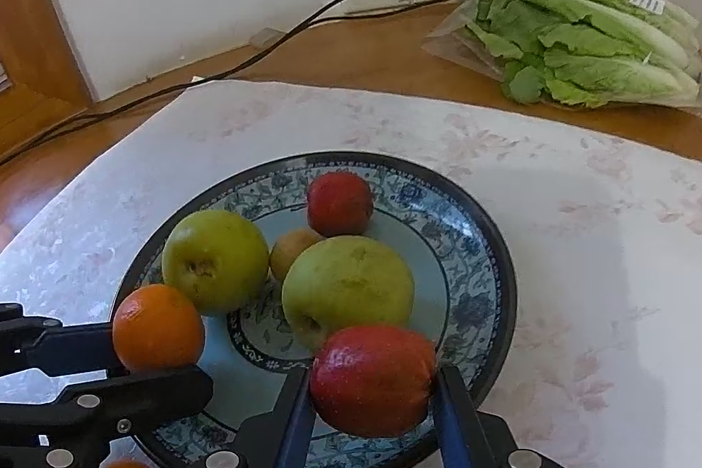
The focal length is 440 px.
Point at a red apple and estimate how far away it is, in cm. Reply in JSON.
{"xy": [374, 378], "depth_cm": 10.5}
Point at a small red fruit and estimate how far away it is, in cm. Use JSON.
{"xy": [339, 202], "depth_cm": 18.7}
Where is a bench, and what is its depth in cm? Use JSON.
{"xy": [694, 359], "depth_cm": 14.3}
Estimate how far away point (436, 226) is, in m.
0.197
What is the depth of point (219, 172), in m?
0.265
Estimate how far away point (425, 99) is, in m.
0.305
